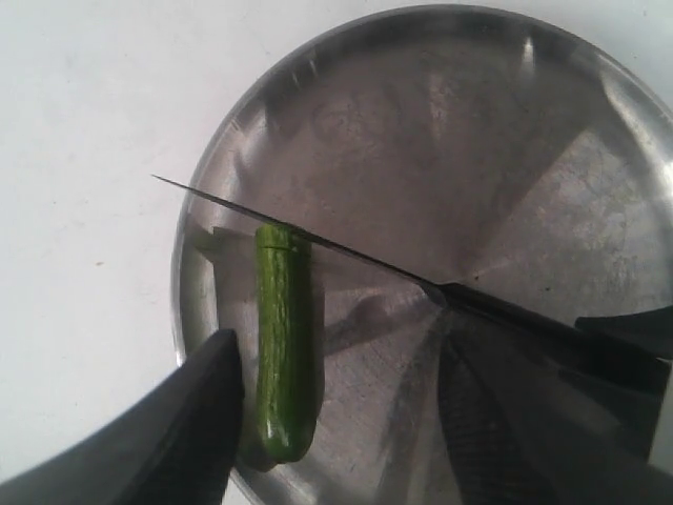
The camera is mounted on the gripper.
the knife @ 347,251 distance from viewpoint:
0.243m
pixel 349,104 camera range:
0.258m
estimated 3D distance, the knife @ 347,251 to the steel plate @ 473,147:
0.085m
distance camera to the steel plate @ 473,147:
0.262m
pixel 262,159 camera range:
0.250m
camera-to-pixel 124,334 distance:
0.233m
